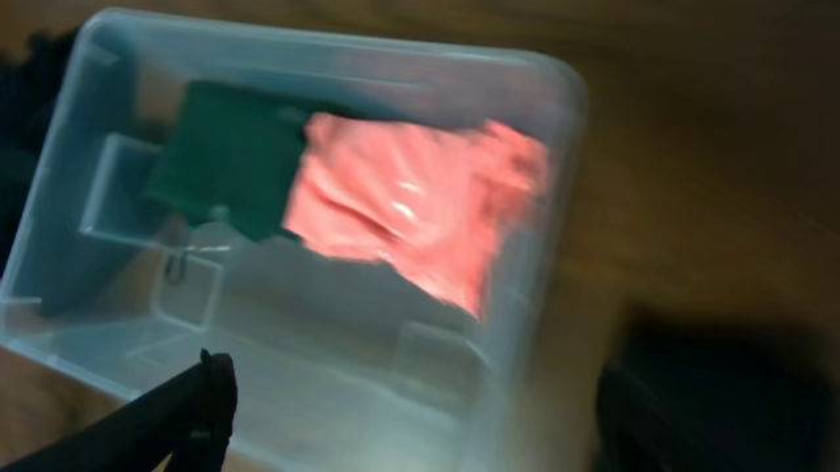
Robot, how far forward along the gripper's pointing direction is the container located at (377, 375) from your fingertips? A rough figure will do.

Approximately 9 inches.

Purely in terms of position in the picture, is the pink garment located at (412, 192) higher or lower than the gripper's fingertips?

The pink garment located at (412, 192) is higher in the picture.

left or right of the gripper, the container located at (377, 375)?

Left, I think.

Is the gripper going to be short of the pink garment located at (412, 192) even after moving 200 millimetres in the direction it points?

yes

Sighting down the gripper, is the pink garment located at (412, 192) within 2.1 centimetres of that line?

no

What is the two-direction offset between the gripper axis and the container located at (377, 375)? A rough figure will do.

Go 1 inch left and 8 inches down.

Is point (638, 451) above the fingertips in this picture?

No.

